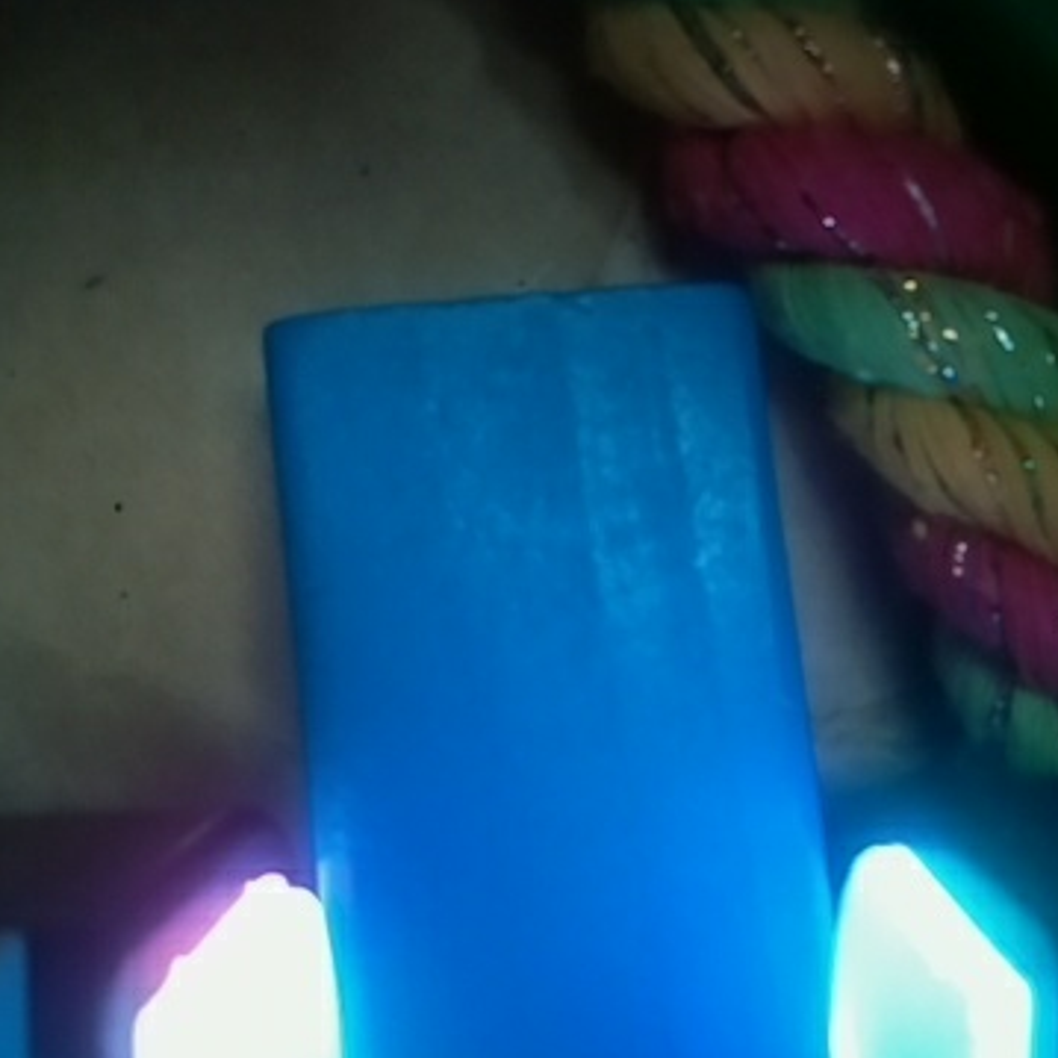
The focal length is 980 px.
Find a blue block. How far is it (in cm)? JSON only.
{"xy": [564, 767], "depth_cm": 5.8}
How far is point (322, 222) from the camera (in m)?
0.079
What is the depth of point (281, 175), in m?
0.079
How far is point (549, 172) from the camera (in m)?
0.082
